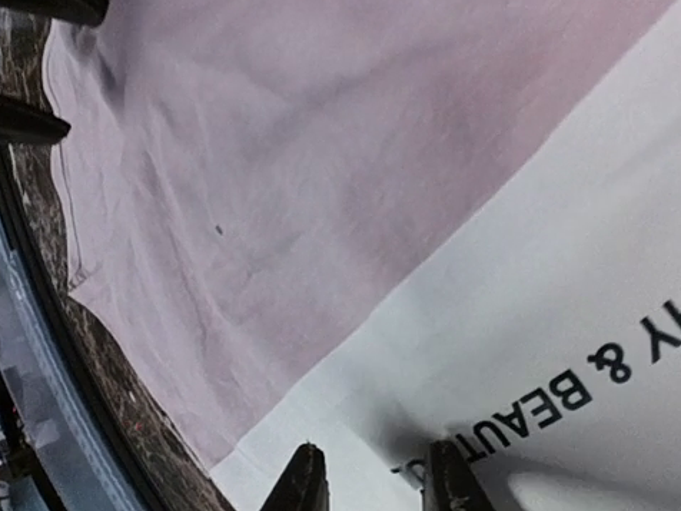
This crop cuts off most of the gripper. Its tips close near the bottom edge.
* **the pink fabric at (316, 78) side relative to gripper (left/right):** left
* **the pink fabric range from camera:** 90 millimeters
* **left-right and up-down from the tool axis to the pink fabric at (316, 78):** left: 11 millimeters, then up: 76 millimeters
